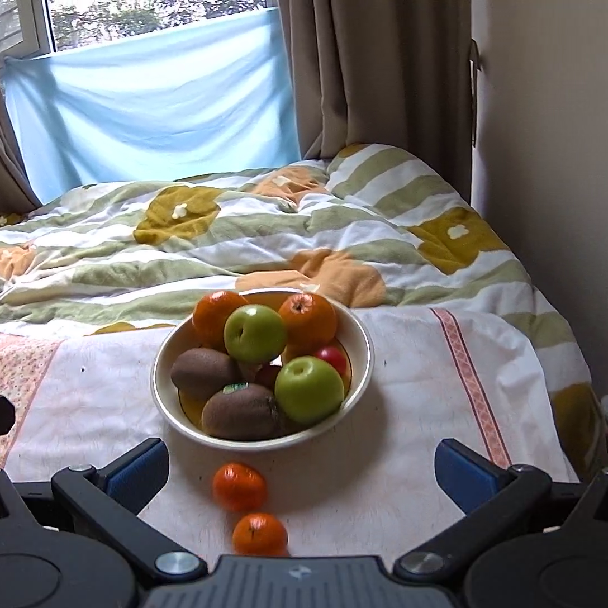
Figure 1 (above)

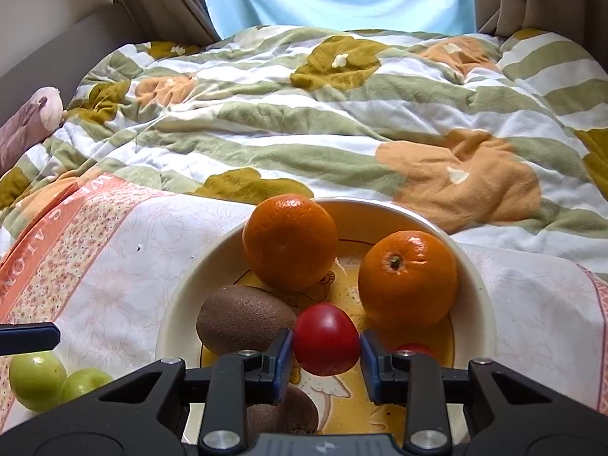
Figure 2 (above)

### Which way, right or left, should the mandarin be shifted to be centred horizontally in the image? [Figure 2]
Left.

